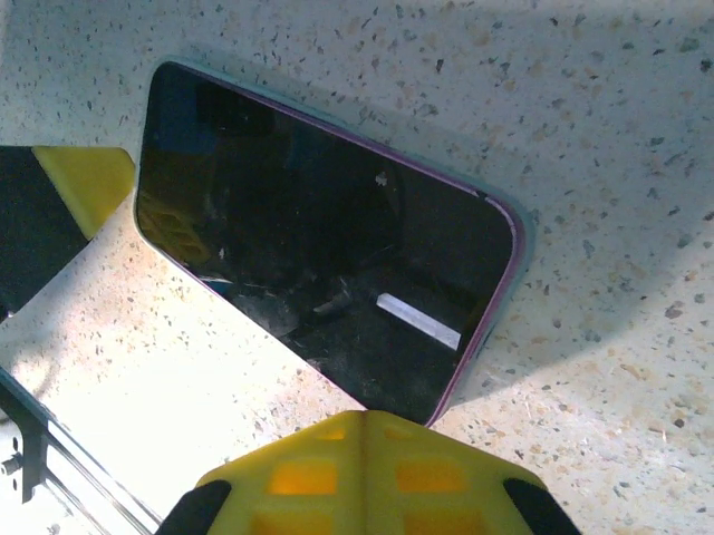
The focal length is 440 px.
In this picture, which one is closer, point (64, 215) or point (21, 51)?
point (64, 215)

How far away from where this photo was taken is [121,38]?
7.23 inches

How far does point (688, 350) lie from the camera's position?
101 millimetres

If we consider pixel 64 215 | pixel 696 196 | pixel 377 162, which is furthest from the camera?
pixel 64 215

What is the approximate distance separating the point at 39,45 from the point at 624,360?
11.15 inches

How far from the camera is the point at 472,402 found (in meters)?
0.130

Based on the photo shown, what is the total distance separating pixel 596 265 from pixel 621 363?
0.026m

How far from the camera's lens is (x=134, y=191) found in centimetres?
18.6

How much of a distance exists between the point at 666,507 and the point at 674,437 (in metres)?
0.019

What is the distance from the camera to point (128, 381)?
0.222 meters

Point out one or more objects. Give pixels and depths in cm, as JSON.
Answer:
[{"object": "phone", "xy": [324, 279], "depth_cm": 13.9}]

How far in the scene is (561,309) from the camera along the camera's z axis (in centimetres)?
11.4

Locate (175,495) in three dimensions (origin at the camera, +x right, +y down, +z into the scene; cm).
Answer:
(-9.2, 11.2, 21.7)

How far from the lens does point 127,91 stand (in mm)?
187

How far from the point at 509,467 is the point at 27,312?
0.997 ft

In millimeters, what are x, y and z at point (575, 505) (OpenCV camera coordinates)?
(60, 65, 120)

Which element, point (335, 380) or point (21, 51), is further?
point (21, 51)

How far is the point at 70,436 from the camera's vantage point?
0.267 m
